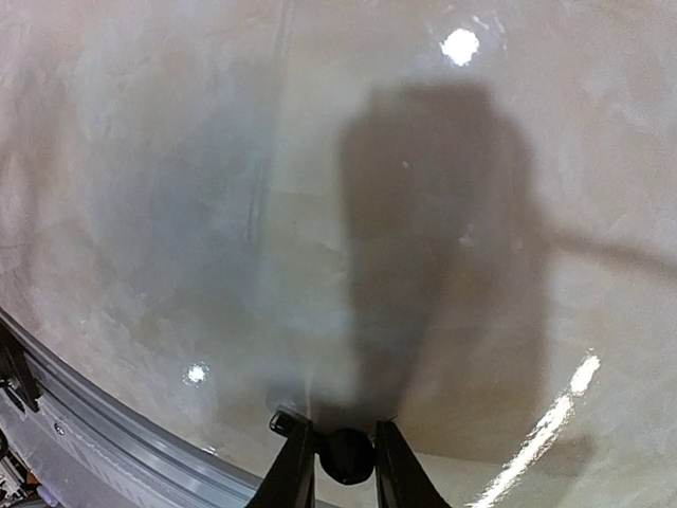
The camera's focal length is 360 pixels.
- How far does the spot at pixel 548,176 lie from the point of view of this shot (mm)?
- The depth is 61 millimeters.
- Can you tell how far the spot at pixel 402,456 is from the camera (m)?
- The camera is 0.072 meters from the spot at pixel 402,456.
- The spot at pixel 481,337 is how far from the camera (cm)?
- 7.6 centimeters from the camera.
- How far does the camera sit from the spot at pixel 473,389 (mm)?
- Around 81 millimeters.
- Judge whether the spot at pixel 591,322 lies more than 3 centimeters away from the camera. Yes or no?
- yes
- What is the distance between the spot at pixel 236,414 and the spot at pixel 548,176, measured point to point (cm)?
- 11.4 centimeters or so.
